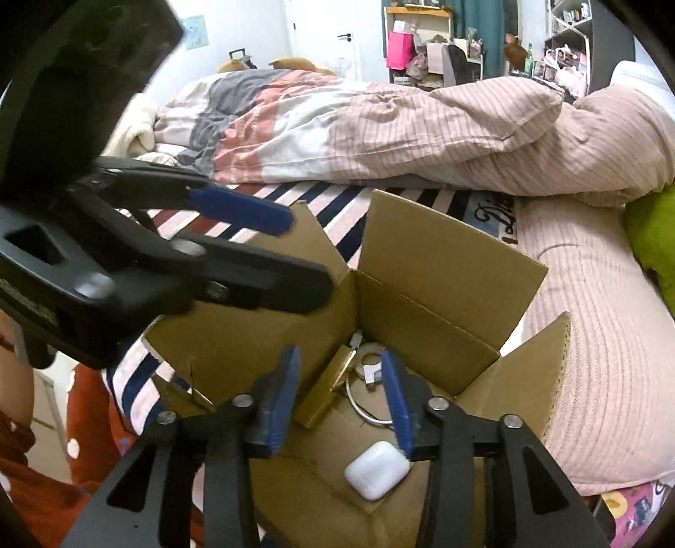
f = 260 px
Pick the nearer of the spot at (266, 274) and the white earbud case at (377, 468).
The spot at (266, 274).
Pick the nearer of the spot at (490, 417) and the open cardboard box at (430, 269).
The spot at (490, 417).
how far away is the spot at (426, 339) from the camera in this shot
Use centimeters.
Approximately 20.3 cm.
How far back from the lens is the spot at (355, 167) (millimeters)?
Approximately 429 mm.
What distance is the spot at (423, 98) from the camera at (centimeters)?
Approximately 35.9 cm.
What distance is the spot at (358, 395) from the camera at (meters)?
Approximately 0.241 m.
